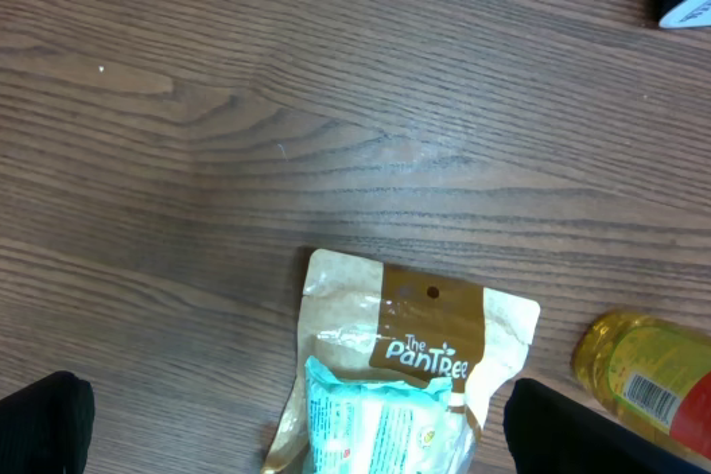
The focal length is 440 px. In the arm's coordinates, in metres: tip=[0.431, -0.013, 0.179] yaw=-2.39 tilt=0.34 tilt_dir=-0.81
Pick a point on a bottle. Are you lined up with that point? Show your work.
Bottle: at (647, 361)
Where the gripper would land: (292, 262)
Error right in the image ≈ 0.191 m
Error up in the image ≈ -0.043 m
Image right, in the arm's axes = (cos(yaw), sin(yaw)) = (cos(-2.39), sin(-2.39)) = (-0.731, -0.683)
Image up, in the arm's axes = (-sin(yaw), cos(yaw)) = (0.683, -0.731)
Move = error right × image right + error up × image up = 0.191 × (-0.731, -0.683) + (-0.043) × (0.683, -0.731) = (-0.169, -0.099) m
New position = tip + move = (0.431, -0.013) + (-0.169, -0.099) = (0.262, -0.112) m
Distance to move = √((-0.169)² + (-0.099)²) = 0.196 m
Lined up (within 0.02 m)? 0.196 ≥ 0.02, so no
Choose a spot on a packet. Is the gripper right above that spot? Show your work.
Packet: at (397, 323)
Where the gripper would land: (292, 262)
Error right in the image ≈ 0.059 m
Error up in the image ≈ -0.028 m
Image right, in the arm's axes = (cos(yaw), sin(yaw)) = (cos(-2.39), sin(-2.39)) = (-0.731, -0.683)
Image up, in the arm's axes = (-sin(yaw), cos(yaw)) = (0.683, -0.731)
Move = error right × image right + error up × image up = 0.059 × (-0.731, -0.683) + (-0.028) × (0.683, -0.731) = (-0.062, -0.020) m
New position = tip + move = (0.431, -0.013) + (-0.062, -0.020) = (0.369, -0.033) m
Distance to move = √((-0.062)² + (-0.020)²) = 0.065 m
Lined up (within 0.02 m)? 0.065 ≥ 0.02, so no
